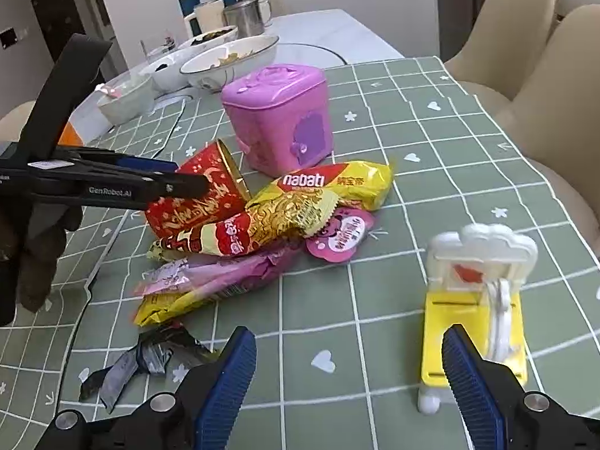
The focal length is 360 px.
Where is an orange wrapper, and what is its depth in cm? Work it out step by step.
Pixel: (301, 213)
Endpoints: (243, 211), (254, 251)
Size in the image = sqrt((254 - 243)^2 + (251 - 211)^2) = 41 px
Physical size: about 2.8 cm
Distance = focal length * physical size / size in the image = 360 * 2.8 / 41 = 24.6 cm
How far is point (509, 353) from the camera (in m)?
0.16
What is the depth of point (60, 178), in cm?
14.7
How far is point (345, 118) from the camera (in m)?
0.40
